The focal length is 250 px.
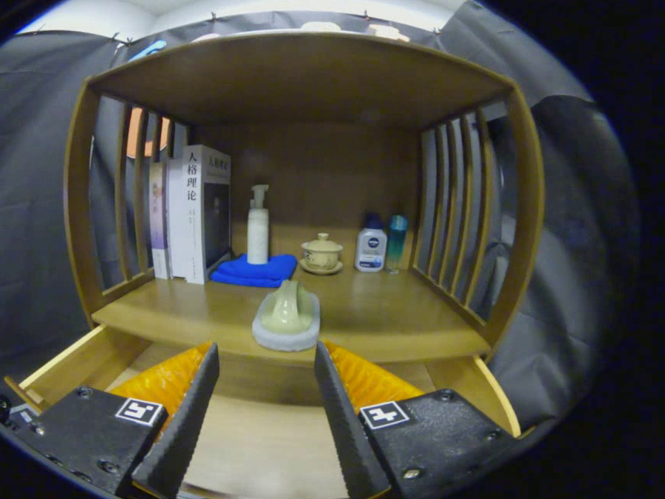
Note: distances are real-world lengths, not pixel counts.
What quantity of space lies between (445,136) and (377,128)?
16.3 cm

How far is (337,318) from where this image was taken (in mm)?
322

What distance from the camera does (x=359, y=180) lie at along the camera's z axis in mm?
523

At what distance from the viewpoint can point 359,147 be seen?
0.503 m

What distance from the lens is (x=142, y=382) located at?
71 millimetres

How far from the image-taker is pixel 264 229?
49.0 centimetres

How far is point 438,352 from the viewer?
9.58 inches

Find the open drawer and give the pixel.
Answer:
[268, 437]

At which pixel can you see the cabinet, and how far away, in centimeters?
[307,73], 24.5 centimeters

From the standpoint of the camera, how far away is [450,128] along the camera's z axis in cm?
35.1

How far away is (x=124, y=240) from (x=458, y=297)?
541mm

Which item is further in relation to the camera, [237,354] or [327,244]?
[327,244]

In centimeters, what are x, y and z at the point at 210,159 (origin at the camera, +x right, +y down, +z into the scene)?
(-20.3, -18.1, 36.7)

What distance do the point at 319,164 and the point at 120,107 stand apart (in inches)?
40.19

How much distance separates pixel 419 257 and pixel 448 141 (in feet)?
0.941

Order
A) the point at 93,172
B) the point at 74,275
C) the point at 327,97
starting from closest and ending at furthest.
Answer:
the point at 74,275
the point at 327,97
the point at 93,172

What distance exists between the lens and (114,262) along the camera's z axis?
850 millimetres

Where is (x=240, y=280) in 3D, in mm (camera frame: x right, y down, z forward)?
(-153, 61, 399)
